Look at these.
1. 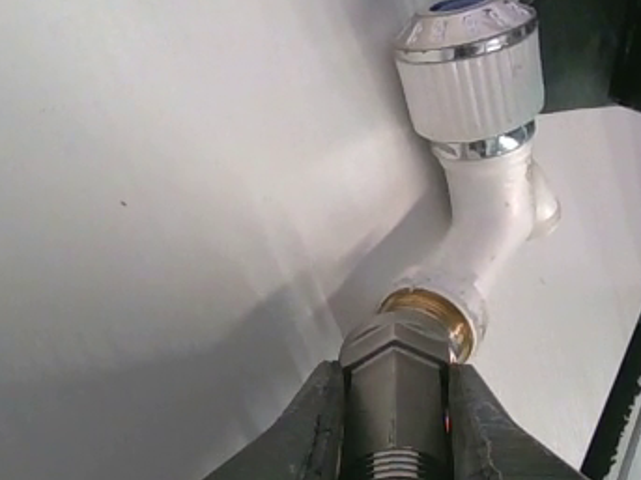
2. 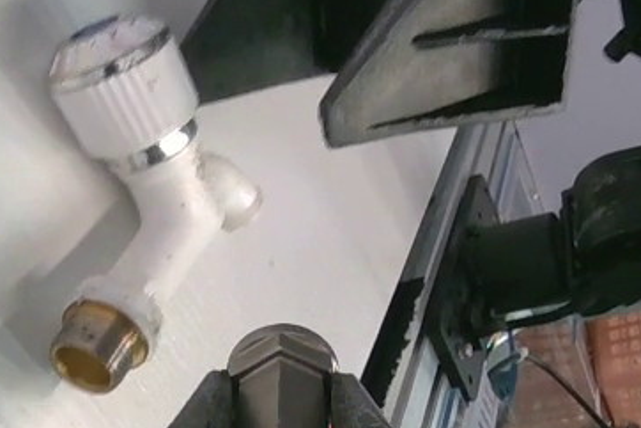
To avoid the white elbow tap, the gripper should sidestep right.
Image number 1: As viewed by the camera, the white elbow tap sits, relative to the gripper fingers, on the right.
